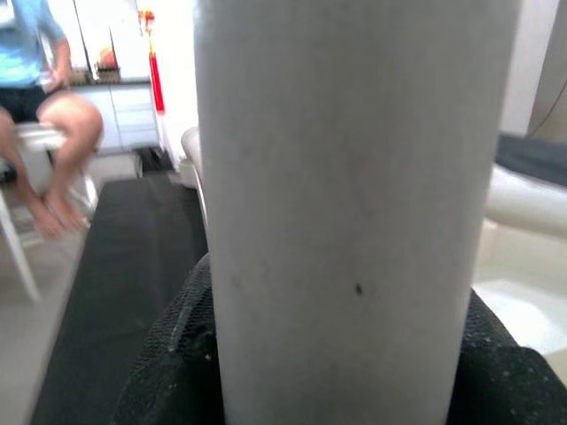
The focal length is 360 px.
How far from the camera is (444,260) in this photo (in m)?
0.058

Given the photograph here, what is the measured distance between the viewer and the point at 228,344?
0.057m

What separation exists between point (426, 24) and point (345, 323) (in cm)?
4.4

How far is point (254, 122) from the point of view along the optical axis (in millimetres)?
54

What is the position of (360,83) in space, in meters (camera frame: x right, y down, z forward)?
(0.010, -0.017, 0.049)

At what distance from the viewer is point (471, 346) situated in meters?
0.062

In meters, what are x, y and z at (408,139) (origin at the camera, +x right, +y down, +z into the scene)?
(0.018, -0.010, 0.050)

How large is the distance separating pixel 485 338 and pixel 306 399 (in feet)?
0.111

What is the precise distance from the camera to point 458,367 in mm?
61

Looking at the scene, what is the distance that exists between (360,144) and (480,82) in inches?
0.76

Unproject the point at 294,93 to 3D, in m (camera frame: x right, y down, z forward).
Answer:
(0.002, -0.016, 0.050)

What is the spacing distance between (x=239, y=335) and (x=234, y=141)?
0.030 m

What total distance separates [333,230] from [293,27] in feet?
0.095

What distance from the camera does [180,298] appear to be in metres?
0.071

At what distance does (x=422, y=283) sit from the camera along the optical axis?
5.7 cm

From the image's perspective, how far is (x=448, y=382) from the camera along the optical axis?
5.9 centimetres

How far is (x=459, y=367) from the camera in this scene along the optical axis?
61 mm
